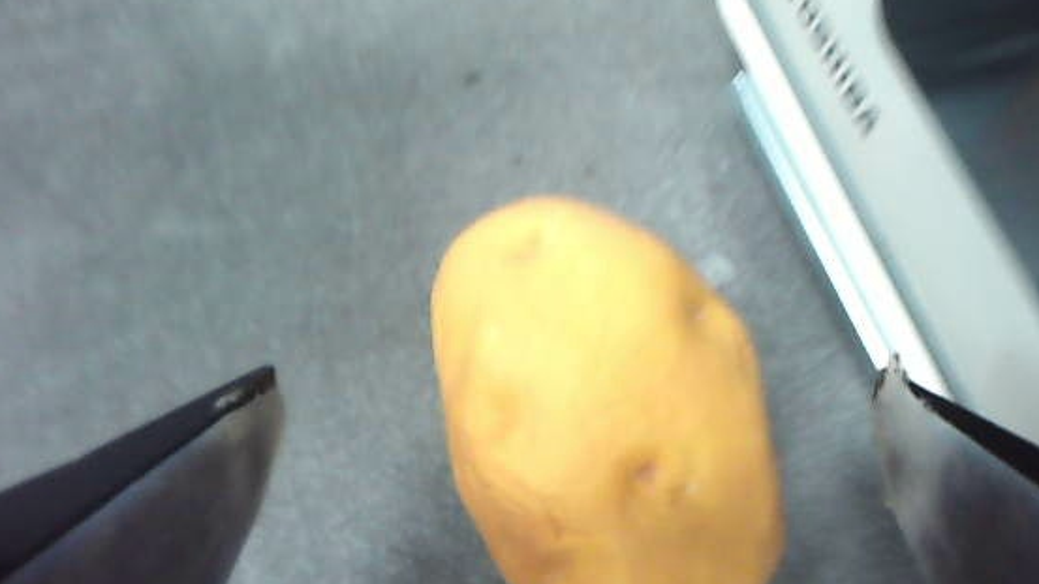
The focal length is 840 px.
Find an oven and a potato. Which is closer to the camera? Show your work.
Oven: at (850, 23), depth ~ 17.3 cm
Potato: at (605, 419), depth ~ 13.9 cm
Depths: 13.9 < 17.3
Closer: potato
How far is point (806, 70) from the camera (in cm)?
19.0
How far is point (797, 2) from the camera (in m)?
0.187
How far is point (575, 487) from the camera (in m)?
0.136
